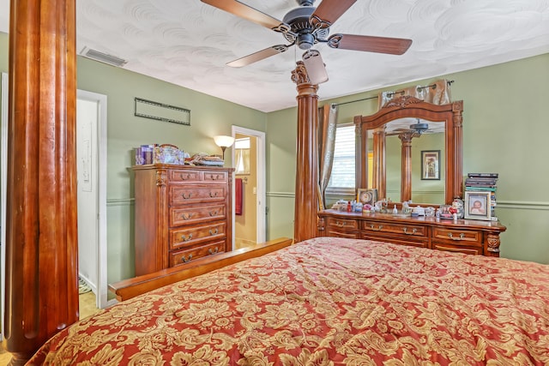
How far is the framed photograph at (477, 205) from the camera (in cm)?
268.9
